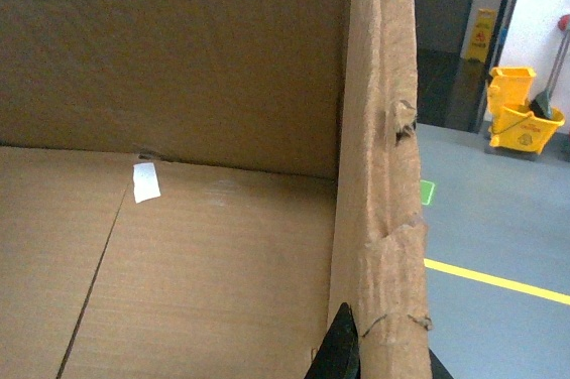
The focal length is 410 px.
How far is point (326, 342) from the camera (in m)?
0.080
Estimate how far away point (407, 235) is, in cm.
7.2
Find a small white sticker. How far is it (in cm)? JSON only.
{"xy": [145, 181], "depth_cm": 28.7}
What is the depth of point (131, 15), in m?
0.180
